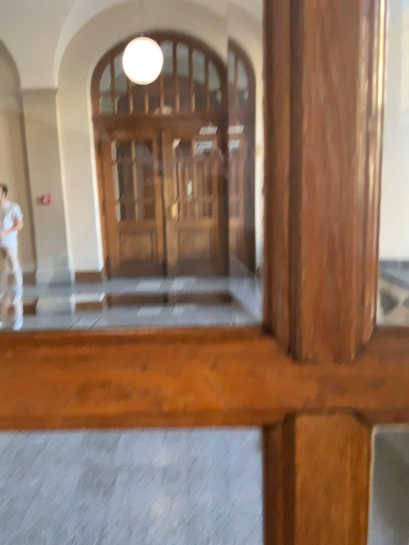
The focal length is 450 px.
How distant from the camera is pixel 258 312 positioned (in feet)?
1.03

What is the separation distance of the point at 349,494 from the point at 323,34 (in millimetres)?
252

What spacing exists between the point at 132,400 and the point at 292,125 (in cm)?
18

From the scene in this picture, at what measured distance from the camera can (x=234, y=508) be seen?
217 cm

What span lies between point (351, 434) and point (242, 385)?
70 millimetres

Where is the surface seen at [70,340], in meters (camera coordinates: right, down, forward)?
(-0.08, 0.05, 0.28)

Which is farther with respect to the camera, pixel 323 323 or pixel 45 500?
pixel 45 500

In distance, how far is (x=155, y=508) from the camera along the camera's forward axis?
220 cm

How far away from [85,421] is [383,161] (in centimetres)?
23

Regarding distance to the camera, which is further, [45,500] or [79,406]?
[45,500]

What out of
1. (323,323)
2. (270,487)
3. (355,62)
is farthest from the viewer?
(270,487)

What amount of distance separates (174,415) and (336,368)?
100 mm

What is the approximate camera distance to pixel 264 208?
26cm

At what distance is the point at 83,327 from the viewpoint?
290 millimetres

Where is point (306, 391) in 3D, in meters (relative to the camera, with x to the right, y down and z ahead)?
(0.06, 0.07, 0.26)

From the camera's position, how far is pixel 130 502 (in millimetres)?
2250

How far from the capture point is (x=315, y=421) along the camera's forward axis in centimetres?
26

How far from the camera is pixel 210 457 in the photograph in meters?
2.43

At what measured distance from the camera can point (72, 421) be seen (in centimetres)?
27

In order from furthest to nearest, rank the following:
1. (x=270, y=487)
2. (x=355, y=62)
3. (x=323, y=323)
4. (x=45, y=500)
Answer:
(x=45, y=500) > (x=270, y=487) > (x=323, y=323) > (x=355, y=62)

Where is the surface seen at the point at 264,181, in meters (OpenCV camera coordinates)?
(0.03, -0.05, 0.26)

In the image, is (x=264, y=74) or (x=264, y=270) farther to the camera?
(x=264, y=270)

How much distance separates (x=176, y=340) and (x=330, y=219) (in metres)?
0.11
